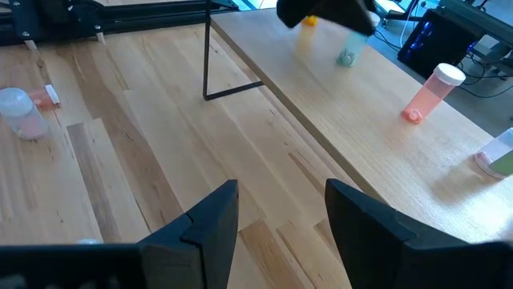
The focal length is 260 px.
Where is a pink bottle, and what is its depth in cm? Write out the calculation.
Location: (446, 79)
Edges: (423, 85), (440, 101)
Size in the image = √((440 - 423)² + (101 - 85)²) = 23 px
Real size ≈ 2.3 cm
Depth = focal length × real size / size in the image = 260 × 2.3 / 23 = 26.0 cm
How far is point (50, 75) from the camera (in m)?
0.42
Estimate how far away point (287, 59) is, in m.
0.31
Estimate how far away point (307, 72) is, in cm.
30.3
